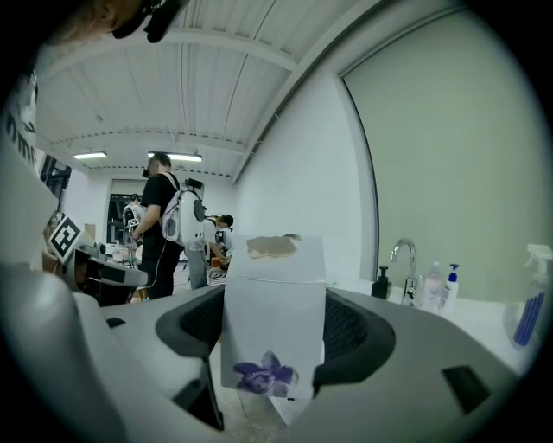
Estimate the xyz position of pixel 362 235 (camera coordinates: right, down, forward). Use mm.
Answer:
(456, 62, 602)

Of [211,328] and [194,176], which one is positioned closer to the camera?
[211,328]

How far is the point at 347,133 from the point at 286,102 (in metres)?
1.359

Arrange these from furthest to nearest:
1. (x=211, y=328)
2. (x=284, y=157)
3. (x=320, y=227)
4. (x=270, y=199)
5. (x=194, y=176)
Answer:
1. (x=194, y=176)
2. (x=270, y=199)
3. (x=284, y=157)
4. (x=320, y=227)
5. (x=211, y=328)

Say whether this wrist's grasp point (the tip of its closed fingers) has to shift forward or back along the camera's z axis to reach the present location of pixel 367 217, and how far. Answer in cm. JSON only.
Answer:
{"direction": "forward", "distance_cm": 52.9}

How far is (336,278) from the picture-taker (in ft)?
2.202

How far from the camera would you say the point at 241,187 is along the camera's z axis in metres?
3.546

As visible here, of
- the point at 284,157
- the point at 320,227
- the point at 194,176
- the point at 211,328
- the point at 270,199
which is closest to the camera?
the point at 211,328

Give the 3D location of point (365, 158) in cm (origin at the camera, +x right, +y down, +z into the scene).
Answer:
(58.6, -41.6, 68.8)

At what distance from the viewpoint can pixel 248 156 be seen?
2.629 m

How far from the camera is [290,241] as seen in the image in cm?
8.4

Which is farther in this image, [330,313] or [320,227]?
[320,227]

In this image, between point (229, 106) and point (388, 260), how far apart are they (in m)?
2.576

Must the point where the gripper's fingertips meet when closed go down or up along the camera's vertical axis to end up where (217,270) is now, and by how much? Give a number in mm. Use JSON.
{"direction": "down", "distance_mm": 713}

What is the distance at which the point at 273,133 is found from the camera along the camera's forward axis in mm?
1737

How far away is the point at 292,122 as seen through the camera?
1263 millimetres

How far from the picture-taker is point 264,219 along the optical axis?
1.835 meters

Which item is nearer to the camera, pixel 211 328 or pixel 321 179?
pixel 211 328

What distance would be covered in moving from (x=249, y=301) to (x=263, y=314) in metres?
0.012

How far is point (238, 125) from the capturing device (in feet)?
6.404

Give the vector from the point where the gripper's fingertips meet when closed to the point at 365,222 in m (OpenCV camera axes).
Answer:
(0.501, -0.058, 0.515)

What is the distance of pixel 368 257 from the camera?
624 mm

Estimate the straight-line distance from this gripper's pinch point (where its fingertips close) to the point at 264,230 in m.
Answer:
1.708

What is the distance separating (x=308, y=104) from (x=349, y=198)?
43.10 inches

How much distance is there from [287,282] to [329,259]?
0.812 metres

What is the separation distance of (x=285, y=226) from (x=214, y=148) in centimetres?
226.1

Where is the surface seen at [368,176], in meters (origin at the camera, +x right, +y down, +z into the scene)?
(0.578, -0.292, 0.676)
